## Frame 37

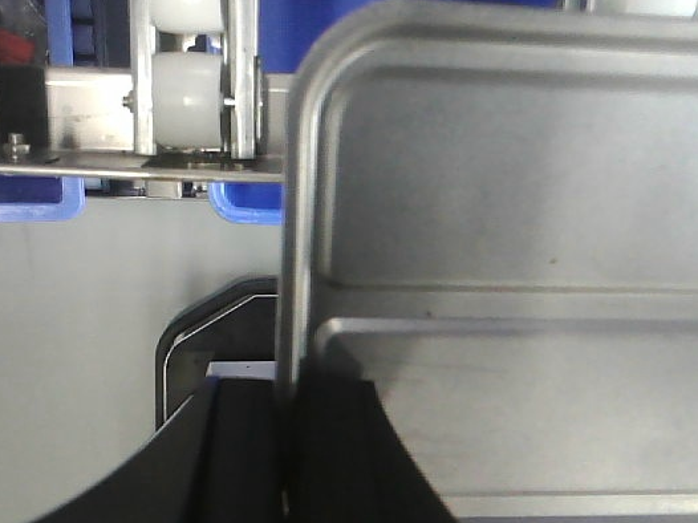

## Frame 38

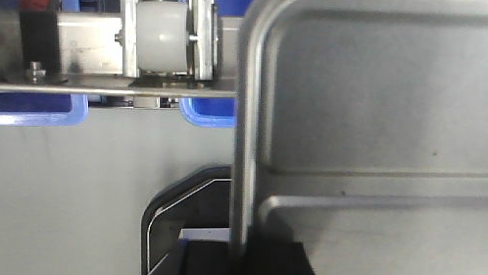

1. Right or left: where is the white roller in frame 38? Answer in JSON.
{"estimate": "left"}
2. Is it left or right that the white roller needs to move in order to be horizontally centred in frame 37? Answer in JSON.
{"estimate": "right"}
